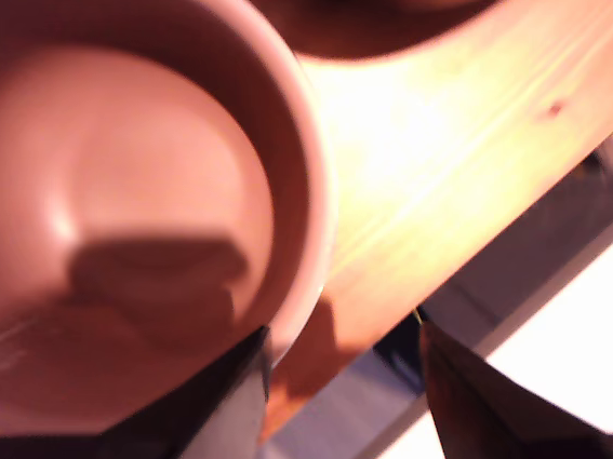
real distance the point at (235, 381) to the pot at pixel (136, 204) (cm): 17.3
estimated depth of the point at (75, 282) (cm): 24.7
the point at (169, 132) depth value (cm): 24.8
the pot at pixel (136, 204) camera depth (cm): 25.2
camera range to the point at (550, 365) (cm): 29.1
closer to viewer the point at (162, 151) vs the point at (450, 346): point at (450, 346)
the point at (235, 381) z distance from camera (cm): 10.0
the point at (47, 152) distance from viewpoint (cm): 24.0
